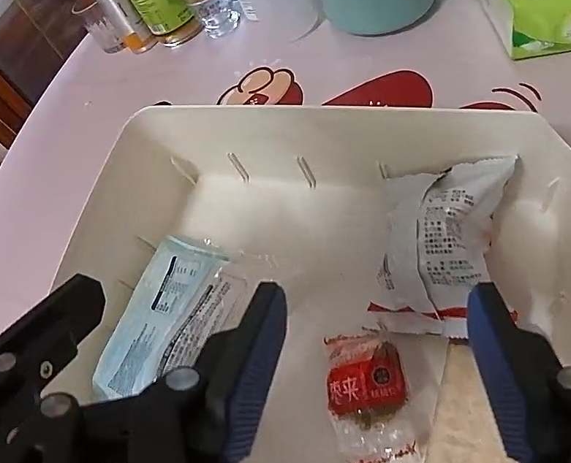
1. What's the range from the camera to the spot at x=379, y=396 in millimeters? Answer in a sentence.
The spot at x=379, y=396 lies at roughly 227 mm from the camera.
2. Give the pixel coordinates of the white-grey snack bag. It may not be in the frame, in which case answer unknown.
x=448, y=236
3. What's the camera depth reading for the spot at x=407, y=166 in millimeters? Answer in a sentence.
The spot at x=407, y=166 sits 277 mm from the camera.
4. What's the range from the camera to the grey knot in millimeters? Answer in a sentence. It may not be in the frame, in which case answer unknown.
unknown
